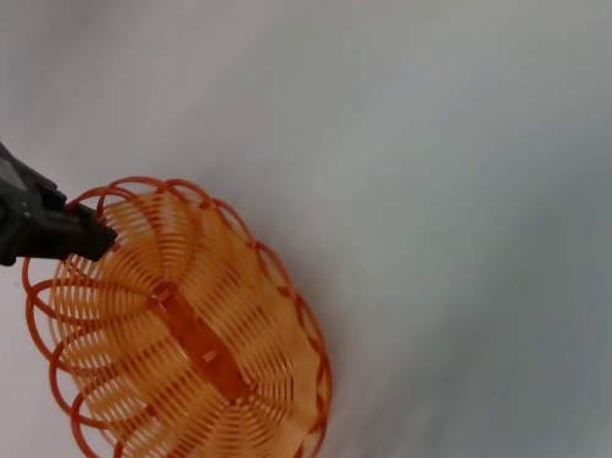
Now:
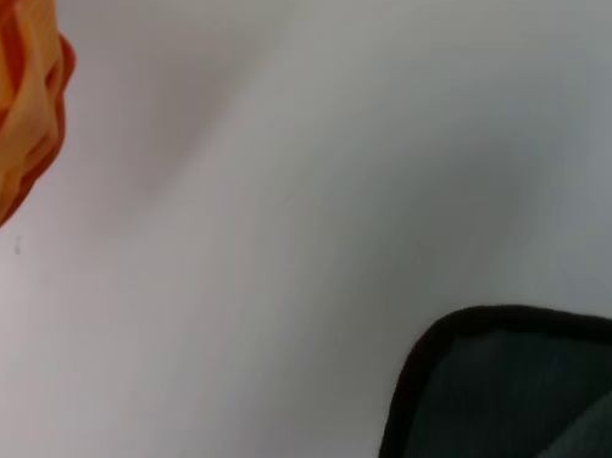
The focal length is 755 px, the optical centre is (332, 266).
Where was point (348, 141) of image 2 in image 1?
[540, 359]
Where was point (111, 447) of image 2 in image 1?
out of view
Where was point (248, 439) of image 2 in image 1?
out of view
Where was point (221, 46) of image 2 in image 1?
[441, 273]
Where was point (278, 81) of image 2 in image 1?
[486, 305]
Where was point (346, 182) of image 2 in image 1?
[538, 392]
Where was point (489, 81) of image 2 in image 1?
out of view
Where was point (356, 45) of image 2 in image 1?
[551, 282]
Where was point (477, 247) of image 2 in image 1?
out of view
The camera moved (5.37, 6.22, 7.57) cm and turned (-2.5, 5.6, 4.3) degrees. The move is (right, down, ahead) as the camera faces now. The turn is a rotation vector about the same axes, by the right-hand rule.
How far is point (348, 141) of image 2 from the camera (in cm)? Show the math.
In image 1: (540, 359)
Lens distortion: small
Without the rotation = (540, 359) rotated by (2.5, -5.6, -4.3) degrees = (467, 311)
Parallax in y = 311 - 141 = 170 px
Pixels from centre = 311 - 266 = 45 px
Depth = (focal length * move down - pixels from centre * move ahead) / parallax = (755 * 6.22 - 45 * 7.57) / 170 = (4696.1 - 340.65) / 170 = 4355.45 / 170 = 25.6 cm
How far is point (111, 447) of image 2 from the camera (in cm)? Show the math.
In image 1: out of view, so can't triangulate
Depth by eye ≈ 25.5 cm
